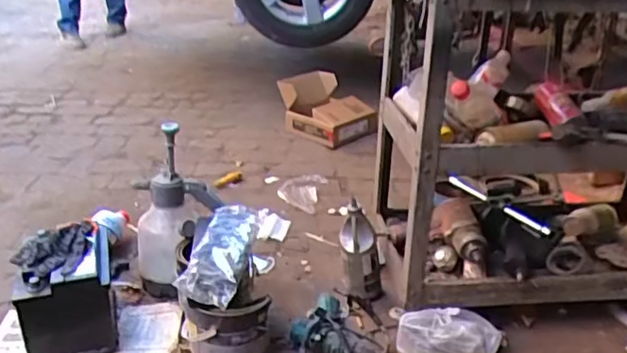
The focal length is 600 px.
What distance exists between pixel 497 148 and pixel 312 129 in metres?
0.92

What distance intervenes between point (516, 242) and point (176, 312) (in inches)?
29.20

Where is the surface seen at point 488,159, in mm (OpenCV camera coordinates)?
(311, -29, 1060)

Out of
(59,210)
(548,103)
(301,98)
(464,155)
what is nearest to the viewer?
(464,155)

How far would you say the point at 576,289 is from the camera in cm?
119.2

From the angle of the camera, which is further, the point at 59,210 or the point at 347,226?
the point at 59,210

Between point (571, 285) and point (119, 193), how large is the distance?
3.673ft

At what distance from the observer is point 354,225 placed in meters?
1.19

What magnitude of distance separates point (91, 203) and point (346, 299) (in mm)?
760

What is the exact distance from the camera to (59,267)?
1049mm

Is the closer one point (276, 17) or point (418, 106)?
point (418, 106)

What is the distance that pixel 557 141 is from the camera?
1.06m

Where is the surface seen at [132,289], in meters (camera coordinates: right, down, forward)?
(-0.386, 0.241, 1.276)

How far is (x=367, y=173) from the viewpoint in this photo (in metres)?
1.82

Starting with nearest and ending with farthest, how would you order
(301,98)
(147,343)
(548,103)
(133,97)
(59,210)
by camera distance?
(147,343), (548,103), (59,210), (301,98), (133,97)

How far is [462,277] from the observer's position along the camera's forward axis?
1198 mm

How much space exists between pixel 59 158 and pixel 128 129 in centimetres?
23.8

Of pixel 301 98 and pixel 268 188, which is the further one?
pixel 301 98

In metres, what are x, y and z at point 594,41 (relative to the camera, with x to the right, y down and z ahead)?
(0.697, -0.336, 1.482)

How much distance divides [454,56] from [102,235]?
0.84 metres

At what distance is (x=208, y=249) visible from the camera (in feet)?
3.48

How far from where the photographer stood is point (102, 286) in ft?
3.51

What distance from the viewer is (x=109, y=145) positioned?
5.960 ft
